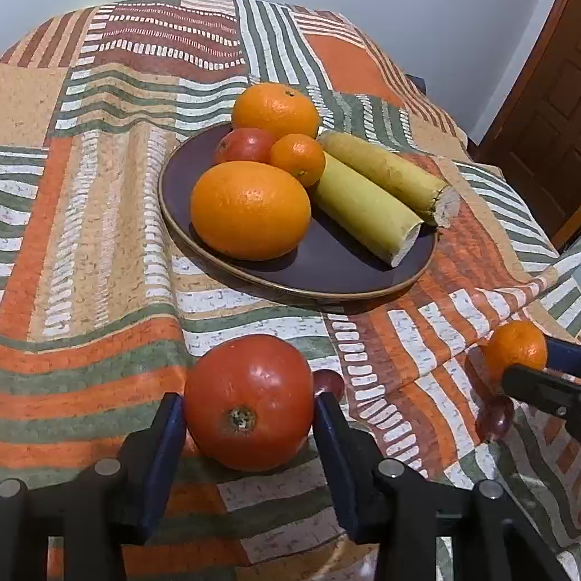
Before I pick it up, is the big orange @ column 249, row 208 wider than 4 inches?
No
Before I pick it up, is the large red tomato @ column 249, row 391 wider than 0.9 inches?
Yes
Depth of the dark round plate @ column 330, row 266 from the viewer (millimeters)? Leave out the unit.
195
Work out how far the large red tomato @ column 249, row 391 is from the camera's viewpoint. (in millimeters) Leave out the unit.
102
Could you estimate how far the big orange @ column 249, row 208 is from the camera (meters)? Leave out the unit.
0.156
